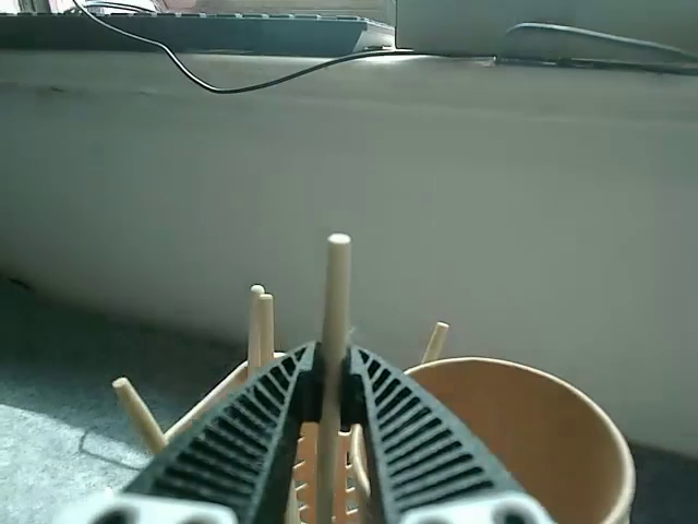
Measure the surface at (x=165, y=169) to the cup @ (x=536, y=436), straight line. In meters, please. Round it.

About 0.39 meters apart.

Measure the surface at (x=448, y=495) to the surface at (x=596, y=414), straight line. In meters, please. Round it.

About 0.09 meters apart.

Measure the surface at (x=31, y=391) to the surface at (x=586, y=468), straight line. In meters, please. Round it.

About 0.46 meters apart.

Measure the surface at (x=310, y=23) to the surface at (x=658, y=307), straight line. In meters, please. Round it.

About 0.30 meters apart.

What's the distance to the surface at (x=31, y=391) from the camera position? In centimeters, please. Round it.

Somewhere near 43 centimeters.

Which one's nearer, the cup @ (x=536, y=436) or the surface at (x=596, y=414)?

The surface at (x=596, y=414), I think.

